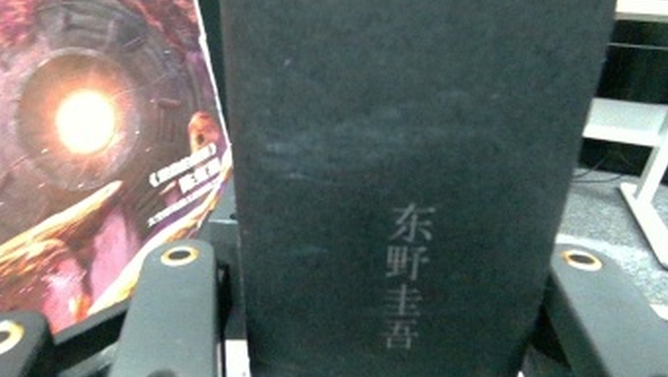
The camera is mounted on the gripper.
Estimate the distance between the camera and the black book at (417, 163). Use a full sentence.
The black book at (417, 163) appears at a camera distance of 0.054 meters.
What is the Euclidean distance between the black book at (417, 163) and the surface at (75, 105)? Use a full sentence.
The surface at (75, 105) lies at a distance from the black book at (417, 163) of about 0.143 meters.
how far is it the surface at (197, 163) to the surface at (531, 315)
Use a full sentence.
The surface at (197, 163) and the surface at (531, 315) are 0.171 meters apart.
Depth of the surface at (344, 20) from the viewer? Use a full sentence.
The surface at (344, 20) is at a depth of 0.047 meters.
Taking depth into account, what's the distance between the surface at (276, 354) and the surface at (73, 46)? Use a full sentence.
The surface at (276, 354) and the surface at (73, 46) sit about 0.137 meters from each other.
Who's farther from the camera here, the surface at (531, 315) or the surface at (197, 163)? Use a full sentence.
Between the surface at (531, 315) and the surface at (197, 163), the more distant from the lens is the surface at (197, 163).
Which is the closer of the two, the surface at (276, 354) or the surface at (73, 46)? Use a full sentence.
The surface at (276, 354) and the surface at (73, 46) differ in depth, and the closer of them is the surface at (276, 354).
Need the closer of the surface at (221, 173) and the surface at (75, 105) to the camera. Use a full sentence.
Checking the surface at (221, 173) against the surface at (75, 105), the one with less depth is the surface at (75, 105).
